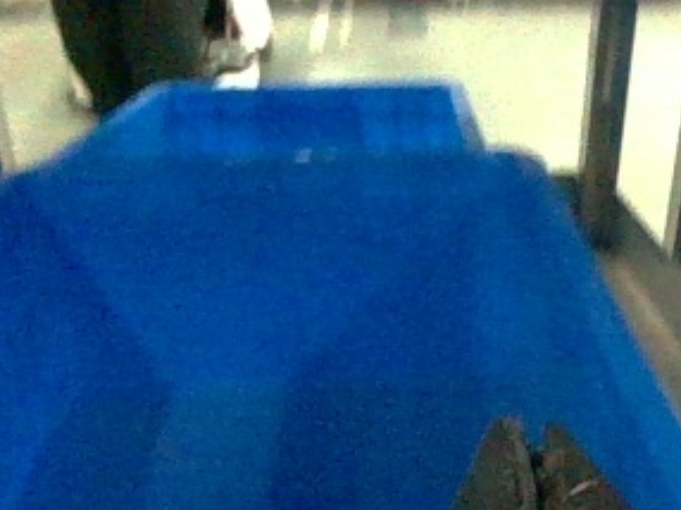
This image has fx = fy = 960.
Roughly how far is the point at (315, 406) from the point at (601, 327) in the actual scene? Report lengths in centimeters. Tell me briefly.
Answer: Close to 28.8 centimeters.
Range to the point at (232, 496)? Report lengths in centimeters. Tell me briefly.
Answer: The point at (232, 496) sits about 56.4 centimeters away.
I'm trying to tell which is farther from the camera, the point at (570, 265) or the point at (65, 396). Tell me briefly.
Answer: Probably the point at (65, 396).
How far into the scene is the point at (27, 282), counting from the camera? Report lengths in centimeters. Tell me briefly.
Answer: The point at (27, 282) sits about 58.7 centimeters away.
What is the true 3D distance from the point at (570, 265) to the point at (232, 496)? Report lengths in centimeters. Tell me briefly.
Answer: Looks like 24.7 centimeters.
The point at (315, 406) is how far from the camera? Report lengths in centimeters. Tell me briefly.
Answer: 63.9 centimeters, roughly.
